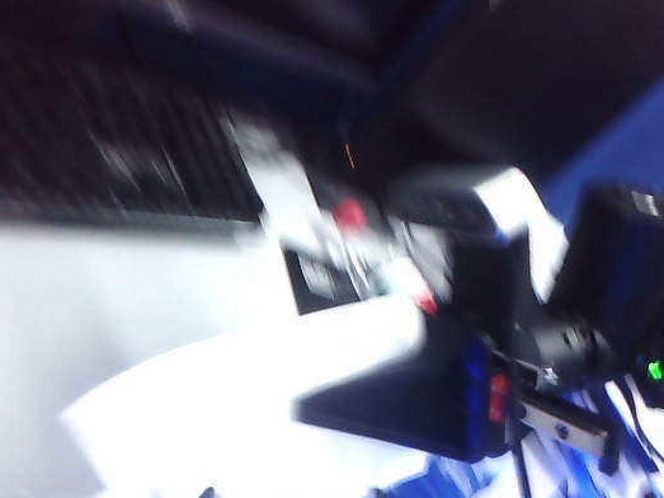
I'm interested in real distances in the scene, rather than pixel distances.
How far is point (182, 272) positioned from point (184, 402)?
0.783 ft

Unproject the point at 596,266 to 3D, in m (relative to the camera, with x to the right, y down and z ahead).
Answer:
(0.128, 0.008, 0.277)

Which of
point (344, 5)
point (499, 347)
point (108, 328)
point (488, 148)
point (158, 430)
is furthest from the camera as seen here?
point (488, 148)

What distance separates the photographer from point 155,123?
0.471m

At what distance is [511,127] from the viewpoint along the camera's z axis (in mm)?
717

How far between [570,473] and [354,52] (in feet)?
1.653

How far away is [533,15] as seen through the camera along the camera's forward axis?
60.6 cm

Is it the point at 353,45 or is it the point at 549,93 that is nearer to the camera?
the point at 353,45

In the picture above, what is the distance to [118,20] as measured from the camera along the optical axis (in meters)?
0.509

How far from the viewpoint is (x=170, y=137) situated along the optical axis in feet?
1.554

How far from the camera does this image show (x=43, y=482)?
0.906 ft

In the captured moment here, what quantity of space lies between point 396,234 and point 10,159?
0.470 m

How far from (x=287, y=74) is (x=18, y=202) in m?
0.414

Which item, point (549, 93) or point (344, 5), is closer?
point (344, 5)

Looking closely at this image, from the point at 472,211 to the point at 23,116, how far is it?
0.997 ft

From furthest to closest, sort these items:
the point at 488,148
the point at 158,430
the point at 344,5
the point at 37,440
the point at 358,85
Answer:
the point at 488,148 > the point at 358,85 > the point at 344,5 > the point at 37,440 > the point at 158,430

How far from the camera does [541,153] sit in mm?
768

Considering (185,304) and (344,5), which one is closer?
(185,304)

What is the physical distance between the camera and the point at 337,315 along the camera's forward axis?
0.830ft

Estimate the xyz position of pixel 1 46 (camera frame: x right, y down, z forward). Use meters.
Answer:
(-0.226, -0.139, 0.408)

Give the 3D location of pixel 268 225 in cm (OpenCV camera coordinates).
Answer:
(-6.2, -2.3, 57.0)

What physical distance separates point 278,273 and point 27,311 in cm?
22.6

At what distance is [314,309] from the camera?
519 mm
